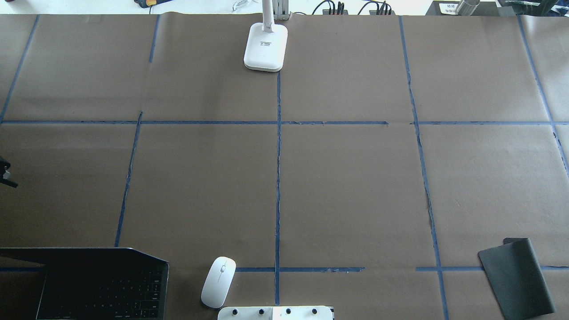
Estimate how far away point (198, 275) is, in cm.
74.7
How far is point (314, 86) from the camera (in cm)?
94.1
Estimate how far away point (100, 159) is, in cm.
85.3
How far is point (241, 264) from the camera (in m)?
0.758
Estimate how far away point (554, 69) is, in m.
0.978
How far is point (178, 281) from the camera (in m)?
0.743
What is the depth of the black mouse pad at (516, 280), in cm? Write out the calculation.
Opposite edges: (492, 290), (541, 270)
Real size ≈ 13.1 cm
Size in the image = sqrt((541 - 492)^2 + (290 - 270)^2) = 53 px
Focal length ≈ 310 px
Depth = focal length * real size / size in the image = 310 * 13.1 / 53 = 76.6 cm
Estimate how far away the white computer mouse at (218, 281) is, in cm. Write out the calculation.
Opposite edges: (206, 277), (229, 285)
Real size ≈ 5.7 cm
Size in the image = sqrt((229 - 206)^2 + (285 - 277)^2) = 24 px
Depth = focal length * real size / size in the image = 310 * 5.7 / 24 = 73.6 cm
